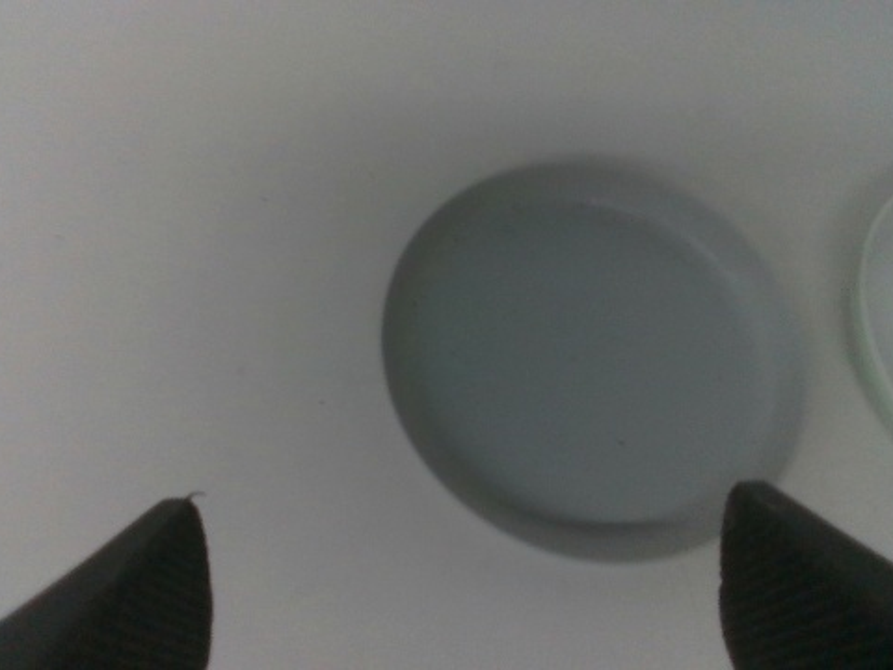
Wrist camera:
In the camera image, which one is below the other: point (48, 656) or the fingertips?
point (48, 656)

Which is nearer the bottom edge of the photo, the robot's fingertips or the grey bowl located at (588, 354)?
the robot's fingertips

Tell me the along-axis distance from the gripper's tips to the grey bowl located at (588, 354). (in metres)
0.247 metres

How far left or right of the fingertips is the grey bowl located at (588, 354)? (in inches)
right 2.5 inches

